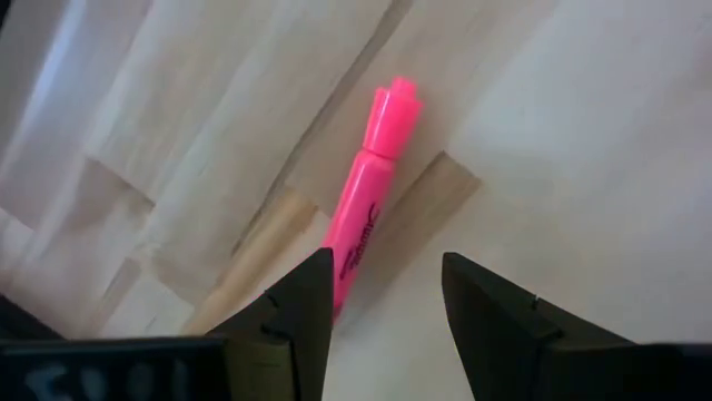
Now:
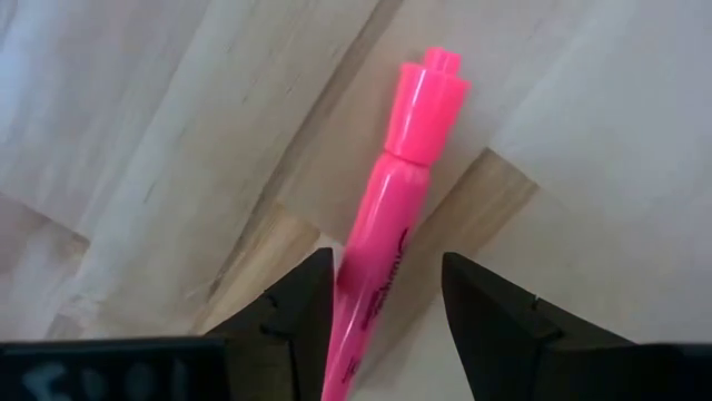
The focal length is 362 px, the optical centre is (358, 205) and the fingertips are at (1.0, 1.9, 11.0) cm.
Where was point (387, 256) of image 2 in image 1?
[360, 223]
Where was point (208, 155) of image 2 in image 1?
[241, 149]
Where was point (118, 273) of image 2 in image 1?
[171, 229]
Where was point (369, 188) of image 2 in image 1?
[351, 174]
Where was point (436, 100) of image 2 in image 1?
[397, 114]
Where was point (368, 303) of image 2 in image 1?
[345, 259]
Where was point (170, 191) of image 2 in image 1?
[213, 171]
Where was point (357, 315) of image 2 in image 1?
[338, 267]
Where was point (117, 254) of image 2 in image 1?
[172, 215]
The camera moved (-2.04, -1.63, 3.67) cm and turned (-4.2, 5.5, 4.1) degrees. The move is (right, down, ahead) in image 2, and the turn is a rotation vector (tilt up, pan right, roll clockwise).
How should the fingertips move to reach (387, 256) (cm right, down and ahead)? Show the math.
Same point in image 1: (360, 223)
Lens distortion: small
With the camera's turn undone = (360, 223) rotated by (4.2, -5.5, -4.1) degrees = (326, 198)
Shift in x = 326 - 387 = -61 px
Pixels from centre = 326 - 358 = -32 px
Depth = (focal length * move right - pixels from centre * move ahead) / shift = (362 * (-2.04) - (-32) * 3.67) / (-61) = (-738.48 - (-117.44)) / (-61) = -621.04 / (-61) = 10.2 cm
Right of the camera = (x - centre x) * depth / focal length = (387 - 358) * 10.2 / 362 = 0.8 cm
Down from the camera = (y - centre y) * depth / focal length = (256 - 205) * 10.2 / 362 = 1.4 cm
From the fingertips = (right, down, depth) - fingertips = (0.8, 1.4, 10.2) - (1.0, 1.9, 11.0) = (-0.2, -0.5, -0.8) cm
Would closing now pinch that exact spot? yes
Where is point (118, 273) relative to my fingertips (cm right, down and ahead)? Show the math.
Same point in image 1: (171, 229)
Lens distortion: small
With the camera's turn undone = (171, 229) rotated by (4.2, -5.5, -4.1) degrees = (127, 218)
Shift in y = 218 - 273 = -55 px
Pixels from centre = 218 - 205 = 13 px
Depth = (focal length * move down - pixels from centre * move ahead) / shift = (362 * (-1.63) - 13 * 3.67) / (-55) = (-590.06 - 47.71) / (-55) = -637.77 / (-55) = 11.6 cm
Right of the camera = (x - centre x) * depth / focal length = (118 - 358) * 11.6 / 362 = -7.7 cm
Down from the camera = (y - centre y) * depth / focal length = (273 - 205) * 11.6 / 362 = 2.2 cm
From the fingertips = (right, down, depth) - fingertips = (-7.7, 2.2, 11.6) - (1.0, 1.9, 11.0) = (-8.7, 0.3, 0.6) cm
Would closing now pinch that exact spot? no
